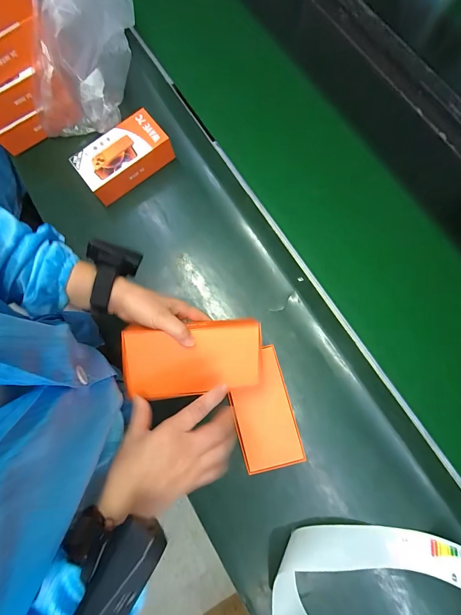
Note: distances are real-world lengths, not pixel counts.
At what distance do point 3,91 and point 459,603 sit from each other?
120.1 cm

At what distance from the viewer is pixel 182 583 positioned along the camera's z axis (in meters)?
1.06

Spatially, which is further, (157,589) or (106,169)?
(157,589)

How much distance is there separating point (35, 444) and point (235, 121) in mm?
1273

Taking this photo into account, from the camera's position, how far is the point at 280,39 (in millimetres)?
884

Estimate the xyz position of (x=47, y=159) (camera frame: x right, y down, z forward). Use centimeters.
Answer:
(-43.1, -34.9, 66.3)

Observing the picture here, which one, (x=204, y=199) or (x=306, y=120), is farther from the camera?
(x=306, y=120)

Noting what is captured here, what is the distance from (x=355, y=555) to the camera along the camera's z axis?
17.02 inches

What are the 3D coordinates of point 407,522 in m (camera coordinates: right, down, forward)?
(0.285, 0.346, 0.454)

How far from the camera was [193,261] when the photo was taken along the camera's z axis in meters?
0.59

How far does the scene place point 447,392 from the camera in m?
0.66

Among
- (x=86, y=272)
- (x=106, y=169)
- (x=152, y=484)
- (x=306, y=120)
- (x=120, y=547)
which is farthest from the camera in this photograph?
(x=306, y=120)

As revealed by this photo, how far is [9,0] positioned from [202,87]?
0.75 meters

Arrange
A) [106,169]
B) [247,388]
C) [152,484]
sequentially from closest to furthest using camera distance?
[152,484]
[247,388]
[106,169]

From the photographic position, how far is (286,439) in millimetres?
431

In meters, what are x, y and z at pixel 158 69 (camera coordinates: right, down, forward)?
(-0.173, -0.570, 0.675)

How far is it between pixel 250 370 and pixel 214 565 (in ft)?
3.75

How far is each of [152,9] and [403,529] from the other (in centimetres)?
157.5

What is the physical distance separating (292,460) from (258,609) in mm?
216

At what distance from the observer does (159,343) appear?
0.37 meters

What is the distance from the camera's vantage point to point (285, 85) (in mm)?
933

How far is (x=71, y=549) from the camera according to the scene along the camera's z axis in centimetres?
22.4
